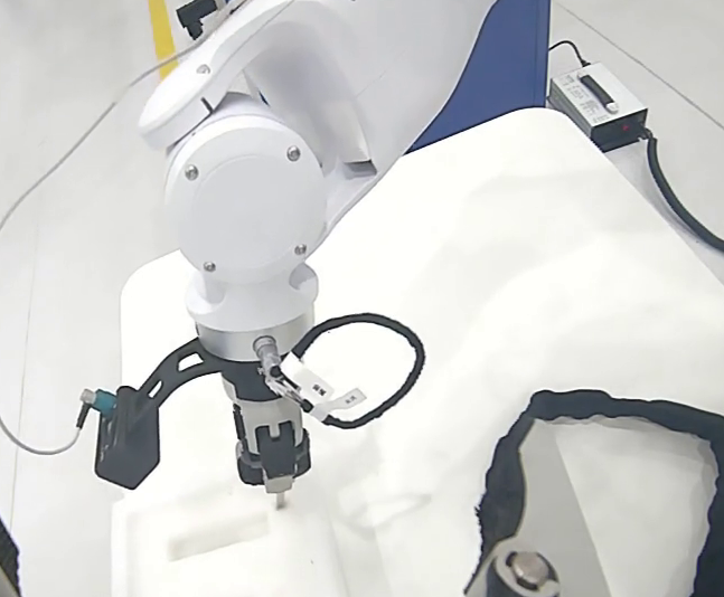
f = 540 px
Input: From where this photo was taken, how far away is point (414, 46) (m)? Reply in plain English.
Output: The distance between the lens and point (414, 46) is 0.269 m.
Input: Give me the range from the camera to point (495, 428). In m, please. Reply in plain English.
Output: Relative to the camera, point (495, 428) sits at a depth of 0.492 m.
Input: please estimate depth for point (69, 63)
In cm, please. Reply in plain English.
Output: From the viewpoint of this photo, point (69, 63) is 277.7 cm away.
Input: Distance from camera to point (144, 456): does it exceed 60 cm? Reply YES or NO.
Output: NO
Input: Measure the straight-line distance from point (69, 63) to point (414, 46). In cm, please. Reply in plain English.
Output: The distance of point (69, 63) from point (414, 46) is about 316.8 cm.
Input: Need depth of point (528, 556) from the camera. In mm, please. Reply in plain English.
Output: The distance between the lens and point (528, 556) is 86 mm.
